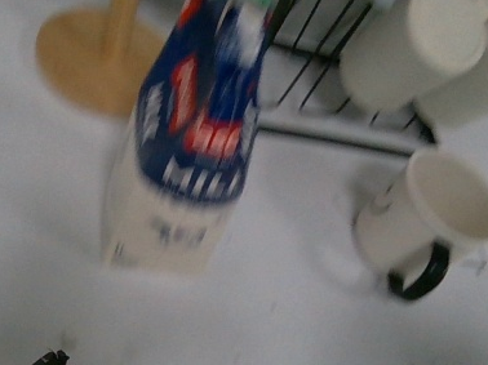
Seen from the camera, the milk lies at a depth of 24.3cm.
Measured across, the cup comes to 7.8cm.
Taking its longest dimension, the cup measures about 11.9cm.
